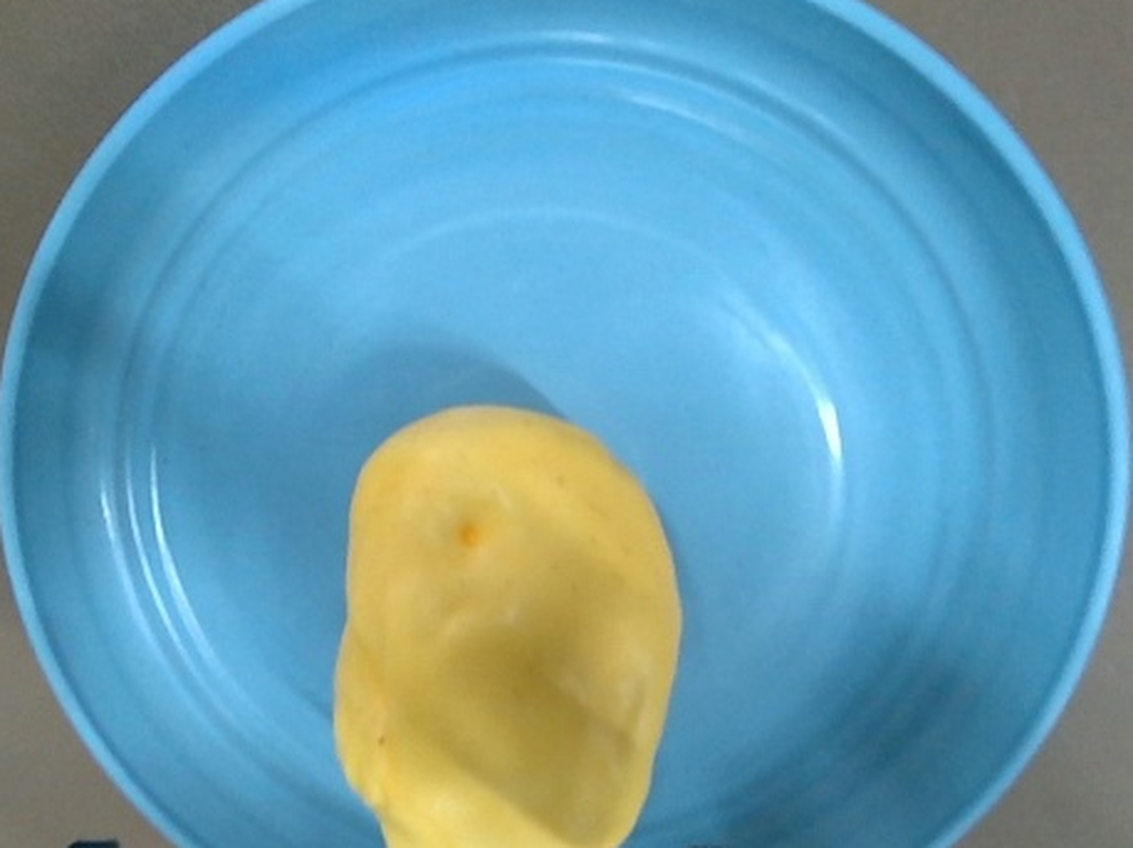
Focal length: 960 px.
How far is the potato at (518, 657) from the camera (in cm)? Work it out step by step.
Real size ≈ 5.6 cm
Opposite edges: (343, 641), (675, 673)
Size in pixels = sqrt((675 - 343)^2 + (673 - 641)^2) = 334 px
Depth = focal length * real size / size in pixels = 960 * 5.6 / 334 = 16.1 cm
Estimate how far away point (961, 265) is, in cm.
15.9
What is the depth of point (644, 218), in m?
0.17
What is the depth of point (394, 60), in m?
0.15
